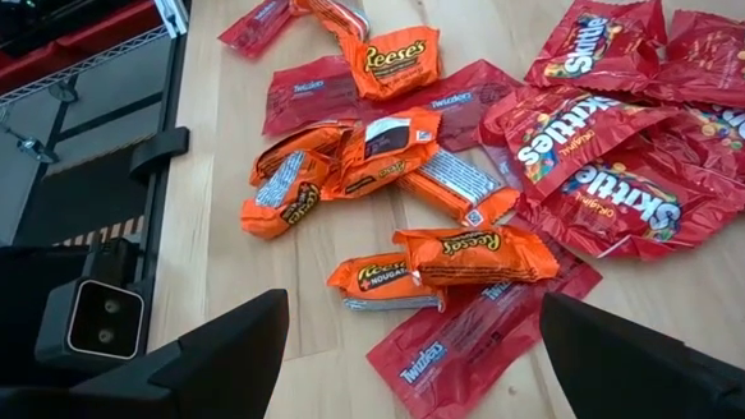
Should the gripper head right in the camera's view if it wants to get sideways closer to the orange candy wrapper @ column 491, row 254?
Answer:
yes
To set a sponge in the opposite half of the image from the red packet @ column 598, row 55, should the robot put it in the right or left half?
Answer:
left
